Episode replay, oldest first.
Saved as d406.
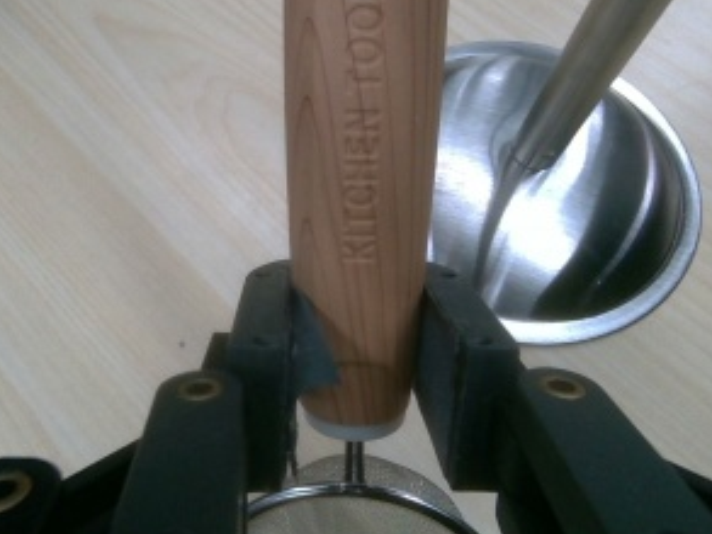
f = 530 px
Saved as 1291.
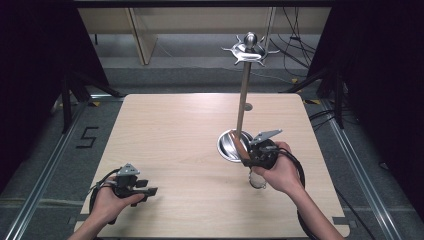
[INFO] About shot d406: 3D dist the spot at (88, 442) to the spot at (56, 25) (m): 0.205
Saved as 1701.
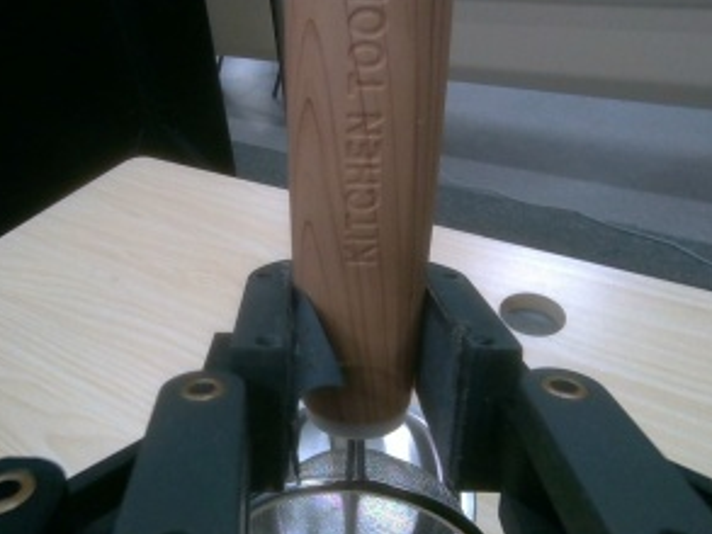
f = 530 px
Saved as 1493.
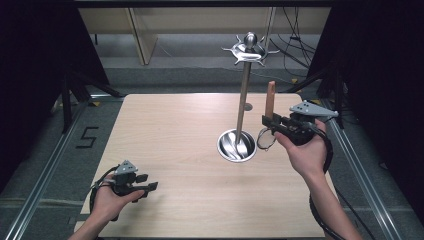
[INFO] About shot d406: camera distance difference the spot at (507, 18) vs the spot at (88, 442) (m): 0.082
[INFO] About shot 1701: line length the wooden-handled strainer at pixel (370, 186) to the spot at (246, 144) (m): 1.995
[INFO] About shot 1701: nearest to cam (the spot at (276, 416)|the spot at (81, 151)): spot at (276, 416)
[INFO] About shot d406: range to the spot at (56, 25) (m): 0.251
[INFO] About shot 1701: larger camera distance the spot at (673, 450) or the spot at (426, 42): spot at (673, 450)
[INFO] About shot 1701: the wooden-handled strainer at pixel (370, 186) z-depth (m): 0.082
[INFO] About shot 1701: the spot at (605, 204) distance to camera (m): 1.781
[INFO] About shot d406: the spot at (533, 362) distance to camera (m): 0.206
